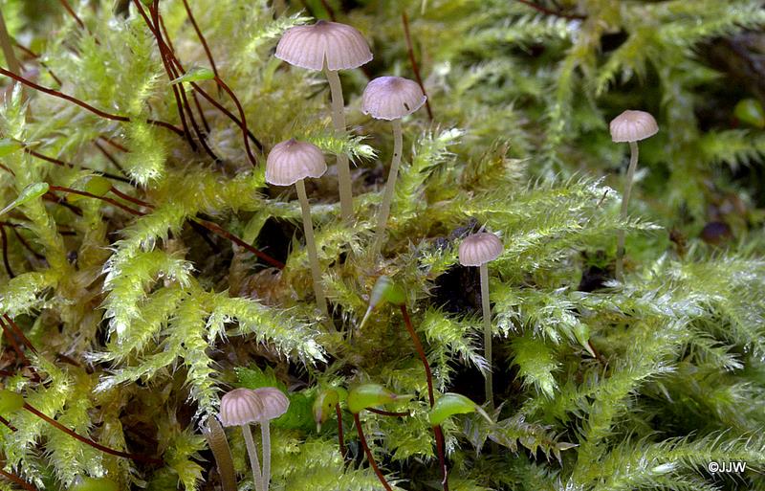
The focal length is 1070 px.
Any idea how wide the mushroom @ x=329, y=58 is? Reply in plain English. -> Somewhere near 0.7 cm.
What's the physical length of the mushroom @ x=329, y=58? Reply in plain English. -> Maybe 1.4 cm.
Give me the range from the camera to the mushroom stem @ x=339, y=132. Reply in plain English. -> About 8.2 cm.
